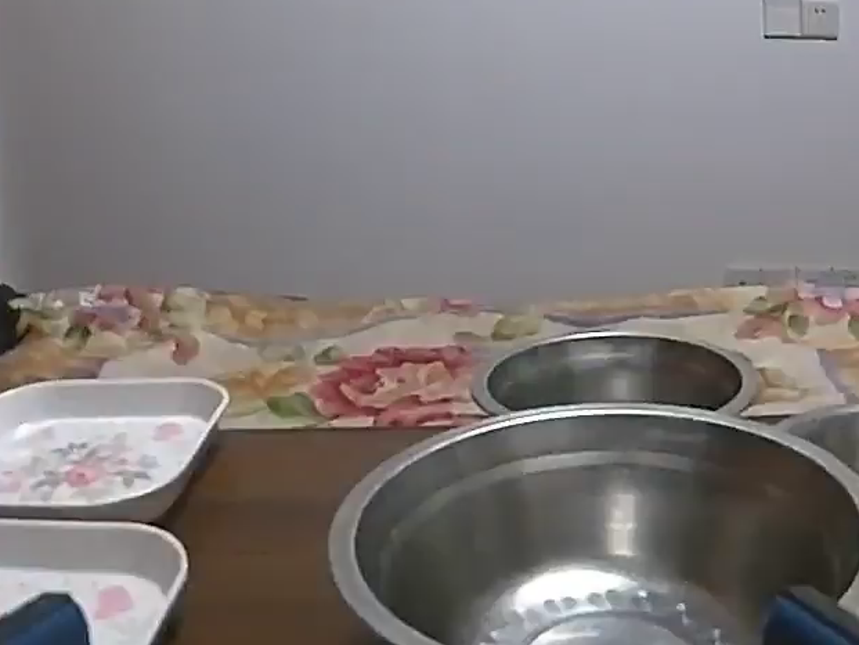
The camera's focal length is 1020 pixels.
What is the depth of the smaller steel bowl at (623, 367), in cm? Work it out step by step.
Actual size ≈ 13.2 cm
Edge pixels: (482, 372), (755, 372)
Apparent size = 755 − 482 = 273 px
Depth = focal length × actual size / apparent size = 1020 × 13.2 / 273 = 49.3 cm
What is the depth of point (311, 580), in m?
0.404
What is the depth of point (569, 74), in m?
2.219
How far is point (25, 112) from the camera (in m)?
2.408
